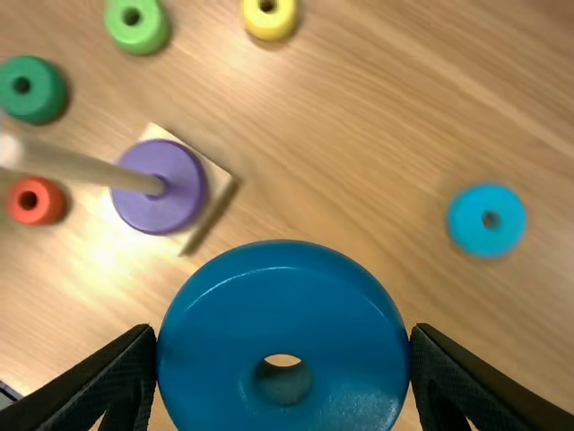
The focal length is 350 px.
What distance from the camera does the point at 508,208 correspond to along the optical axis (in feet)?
0.94

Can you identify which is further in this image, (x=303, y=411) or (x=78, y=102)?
(x=78, y=102)

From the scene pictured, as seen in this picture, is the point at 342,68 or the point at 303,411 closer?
the point at 303,411

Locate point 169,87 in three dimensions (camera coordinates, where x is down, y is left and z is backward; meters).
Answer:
(-0.118, 0.102, -0.316)

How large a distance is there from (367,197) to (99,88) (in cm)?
26.4

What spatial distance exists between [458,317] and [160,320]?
0.873 ft

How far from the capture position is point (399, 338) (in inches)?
3.37

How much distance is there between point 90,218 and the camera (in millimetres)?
316

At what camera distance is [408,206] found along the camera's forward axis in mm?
308

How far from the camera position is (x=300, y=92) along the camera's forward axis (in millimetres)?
312

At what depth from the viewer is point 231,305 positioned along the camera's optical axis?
0.09m

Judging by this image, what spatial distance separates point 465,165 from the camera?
12.08 inches

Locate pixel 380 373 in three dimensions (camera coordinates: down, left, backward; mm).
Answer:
(40, -25, -89)

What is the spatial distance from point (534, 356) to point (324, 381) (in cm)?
31.1

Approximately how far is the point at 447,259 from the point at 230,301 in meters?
0.27

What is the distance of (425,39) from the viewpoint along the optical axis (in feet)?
1.01

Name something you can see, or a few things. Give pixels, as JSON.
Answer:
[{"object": "light blue ring", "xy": [488, 220]}]
